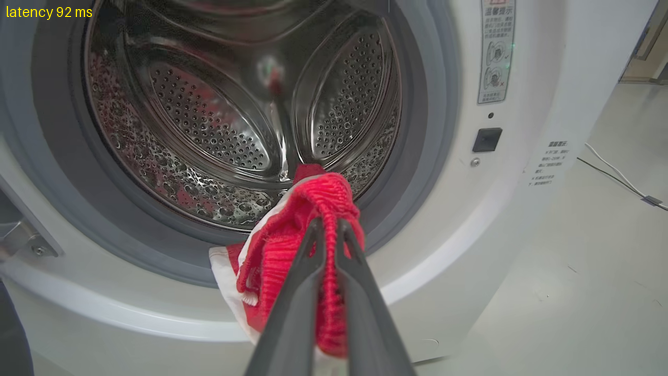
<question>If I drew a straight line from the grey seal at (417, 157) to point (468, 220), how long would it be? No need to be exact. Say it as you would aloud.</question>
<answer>Ninety-three millimetres</answer>
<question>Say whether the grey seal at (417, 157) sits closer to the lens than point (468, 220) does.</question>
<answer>Yep</answer>
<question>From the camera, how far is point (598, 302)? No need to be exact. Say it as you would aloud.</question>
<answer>Six hundred fifty-five millimetres</answer>
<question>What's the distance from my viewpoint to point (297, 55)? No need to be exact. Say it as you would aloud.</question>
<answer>Four hundred fifty-four millimetres</answer>
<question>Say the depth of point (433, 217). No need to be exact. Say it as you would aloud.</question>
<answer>Two hundred fifty-five millimetres</answer>
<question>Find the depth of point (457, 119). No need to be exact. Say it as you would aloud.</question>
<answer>One hundred ninety-one millimetres</answer>
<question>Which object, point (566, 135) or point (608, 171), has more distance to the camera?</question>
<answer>Point (608, 171)</answer>
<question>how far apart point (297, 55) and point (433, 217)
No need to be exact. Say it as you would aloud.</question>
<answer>Three hundred seventy-eight millimetres</answer>
